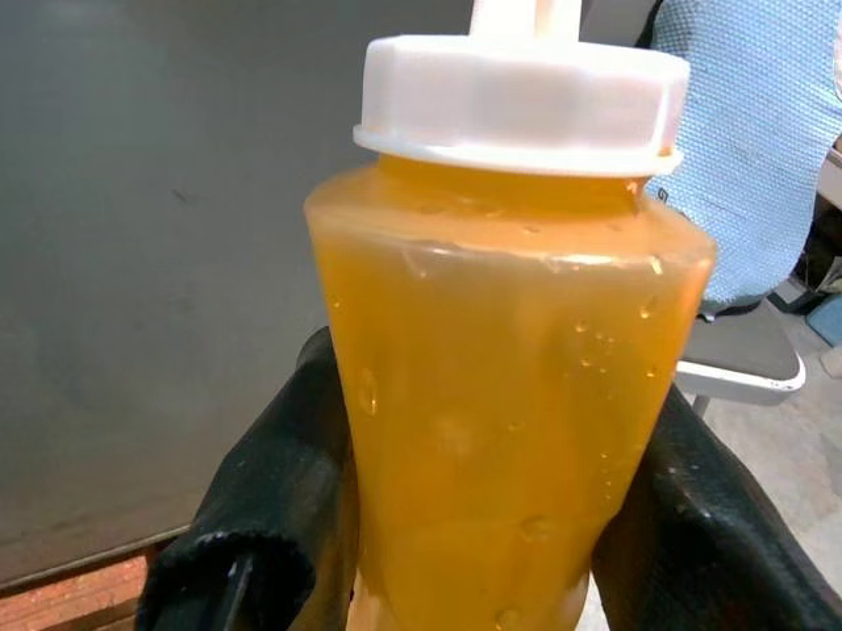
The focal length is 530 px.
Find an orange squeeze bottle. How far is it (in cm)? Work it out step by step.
Location: (507, 381)
Endpoints: (334, 349), (703, 292)
Apparent span = sqrt((703 - 334)^2 + (349 - 292)^2) = 373 px
Actual span: about 4.2 cm
Depth = focal length * actual span / apparent span = 530 * 4.2 / 373 = 6.0 cm
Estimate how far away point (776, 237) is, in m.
0.653
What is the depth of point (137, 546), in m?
0.519
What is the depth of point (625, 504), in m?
0.064
